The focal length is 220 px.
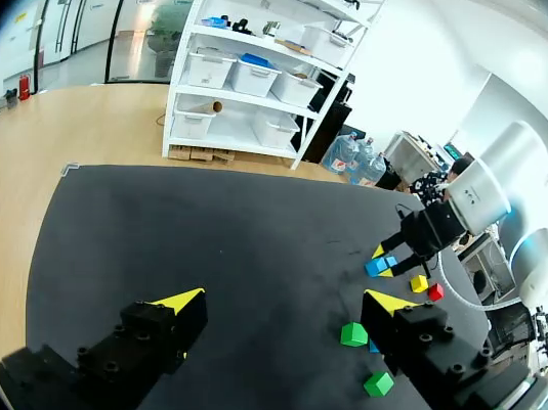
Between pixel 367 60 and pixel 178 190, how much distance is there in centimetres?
216.6

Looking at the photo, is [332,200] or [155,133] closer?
[332,200]

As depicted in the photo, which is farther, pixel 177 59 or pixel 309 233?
pixel 177 59

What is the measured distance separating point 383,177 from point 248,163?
4.810ft

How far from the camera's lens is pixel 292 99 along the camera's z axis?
142.5 centimetres

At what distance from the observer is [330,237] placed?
16.36 inches

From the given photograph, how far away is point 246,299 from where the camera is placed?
269 mm

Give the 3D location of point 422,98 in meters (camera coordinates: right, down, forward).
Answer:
(1.832, -1.368, 1.986)

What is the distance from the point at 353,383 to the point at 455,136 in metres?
3.60

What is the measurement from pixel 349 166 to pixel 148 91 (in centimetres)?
250.3

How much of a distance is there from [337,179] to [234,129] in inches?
43.21

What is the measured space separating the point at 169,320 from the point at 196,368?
18.8cm

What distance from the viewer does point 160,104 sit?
74.61 inches

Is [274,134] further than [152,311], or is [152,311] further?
[274,134]

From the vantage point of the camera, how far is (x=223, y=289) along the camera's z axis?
0.27 meters

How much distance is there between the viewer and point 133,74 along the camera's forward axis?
1.98 meters

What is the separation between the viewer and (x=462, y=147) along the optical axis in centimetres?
219.0

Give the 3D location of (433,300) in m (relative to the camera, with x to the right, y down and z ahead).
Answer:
(0.396, 0.234, 0.388)

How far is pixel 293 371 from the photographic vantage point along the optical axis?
8.46 inches

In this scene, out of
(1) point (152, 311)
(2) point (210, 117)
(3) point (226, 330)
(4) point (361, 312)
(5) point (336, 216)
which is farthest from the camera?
(2) point (210, 117)

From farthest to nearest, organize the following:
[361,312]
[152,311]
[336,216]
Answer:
[336,216] → [361,312] → [152,311]

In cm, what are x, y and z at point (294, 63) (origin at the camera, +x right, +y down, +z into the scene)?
(16.2, -122.6, 157.2)

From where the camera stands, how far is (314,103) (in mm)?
1673
